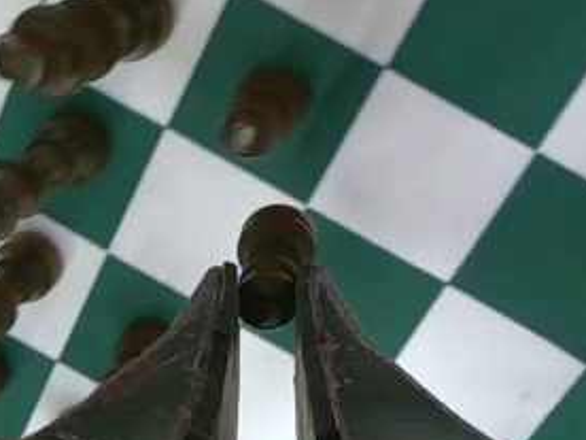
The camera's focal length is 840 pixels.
Q: How much distance separates the camera from pixel (126, 26)?
1: 162 mm
2: 330 mm
A: 1: 162 mm
Q: Give me the direct distance from pixel (525, 220) to pixel (126, 26).
1: 188 mm
2: 95 mm
A: 2: 95 mm
Q: Give me the range from the camera to pixel (143, 400).
1: 186 mm
2: 88 mm
A: 2: 88 mm
Q: From this vantage point, how far off is pixel (156, 141)?
1: 192 mm
2: 318 mm
A: 1: 192 mm
Q: Range to pixel (525, 130)?
1: 103 mm
2: 176 mm
A: 2: 176 mm
Q: Work out how far pixel (398, 20) is from the camera's viewpoint.
1: 672 mm
2: 172 mm
3: 340 mm
4: 87 mm
A: 2: 172 mm
